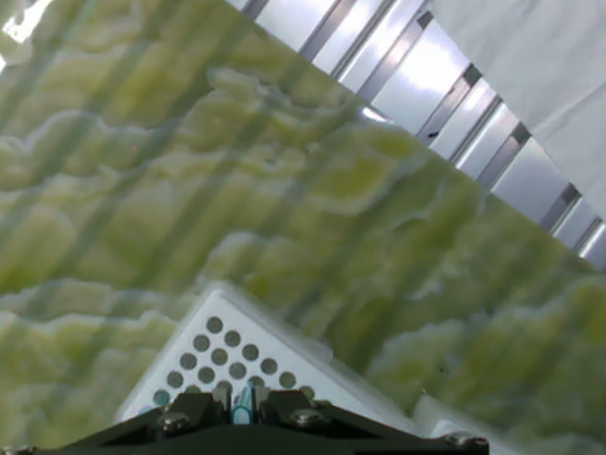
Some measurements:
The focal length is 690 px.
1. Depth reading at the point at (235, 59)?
38.6 cm
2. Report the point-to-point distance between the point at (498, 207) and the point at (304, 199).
10.5 cm
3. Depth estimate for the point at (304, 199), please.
38.5 cm
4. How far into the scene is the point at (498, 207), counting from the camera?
38.6 cm
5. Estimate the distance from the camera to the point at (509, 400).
38.4 cm
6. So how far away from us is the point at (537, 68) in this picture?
38.8 cm
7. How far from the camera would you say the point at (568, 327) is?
38.5 cm
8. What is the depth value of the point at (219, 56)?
38.6 cm
